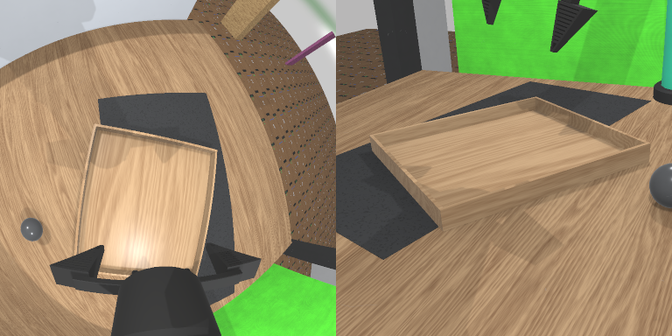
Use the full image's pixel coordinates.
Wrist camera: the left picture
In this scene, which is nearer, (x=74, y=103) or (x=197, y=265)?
(x=74, y=103)

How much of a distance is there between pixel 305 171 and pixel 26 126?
7.788 feet

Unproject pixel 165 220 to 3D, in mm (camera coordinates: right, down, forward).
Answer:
(-3, 96, 302)

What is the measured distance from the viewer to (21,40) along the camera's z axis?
0.22 m

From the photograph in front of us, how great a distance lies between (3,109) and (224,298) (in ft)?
2.29

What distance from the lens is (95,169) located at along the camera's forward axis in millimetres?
272

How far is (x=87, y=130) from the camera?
10.88 inches

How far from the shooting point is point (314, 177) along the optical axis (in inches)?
66.23

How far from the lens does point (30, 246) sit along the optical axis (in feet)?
0.71

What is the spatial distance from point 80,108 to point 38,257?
1.005 ft

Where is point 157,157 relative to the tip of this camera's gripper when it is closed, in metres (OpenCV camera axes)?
(-0.008, -0.101, 0.156)

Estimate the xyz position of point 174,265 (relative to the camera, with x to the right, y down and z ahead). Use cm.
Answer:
(1.8, 19.5, 29.9)

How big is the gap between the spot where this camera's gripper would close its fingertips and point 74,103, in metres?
0.29

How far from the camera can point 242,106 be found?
398mm

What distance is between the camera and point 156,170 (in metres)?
0.31

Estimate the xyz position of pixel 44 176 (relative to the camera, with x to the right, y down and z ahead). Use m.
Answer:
(-0.220, 0.015, 0.243)

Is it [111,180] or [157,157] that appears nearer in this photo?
[111,180]

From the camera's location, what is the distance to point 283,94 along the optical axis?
1599 mm

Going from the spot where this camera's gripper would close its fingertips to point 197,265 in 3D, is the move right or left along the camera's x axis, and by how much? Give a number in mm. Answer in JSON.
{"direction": "right", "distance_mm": 74}

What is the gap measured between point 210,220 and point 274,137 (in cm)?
151.4

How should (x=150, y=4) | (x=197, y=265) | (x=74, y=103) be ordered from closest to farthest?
(x=74, y=103), (x=197, y=265), (x=150, y=4)

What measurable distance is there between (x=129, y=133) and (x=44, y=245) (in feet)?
0.88

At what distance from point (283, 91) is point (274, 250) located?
203.1 cm

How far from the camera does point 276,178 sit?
416 mm

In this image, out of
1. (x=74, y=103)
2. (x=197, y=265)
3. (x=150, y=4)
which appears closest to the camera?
(x=74, y=103)
